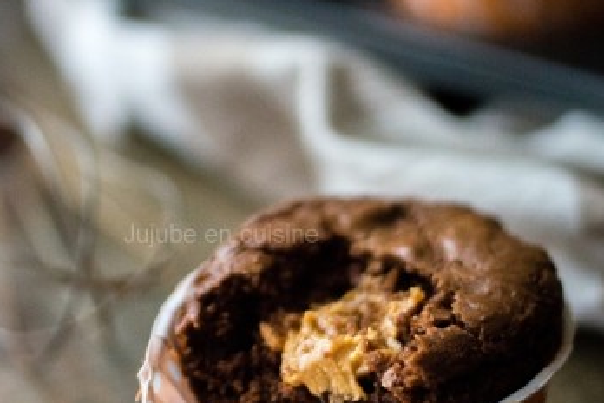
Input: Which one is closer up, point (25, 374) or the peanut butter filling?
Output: peanut butter filling
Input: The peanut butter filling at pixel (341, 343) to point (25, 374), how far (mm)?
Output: 97
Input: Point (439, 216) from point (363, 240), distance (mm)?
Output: 15
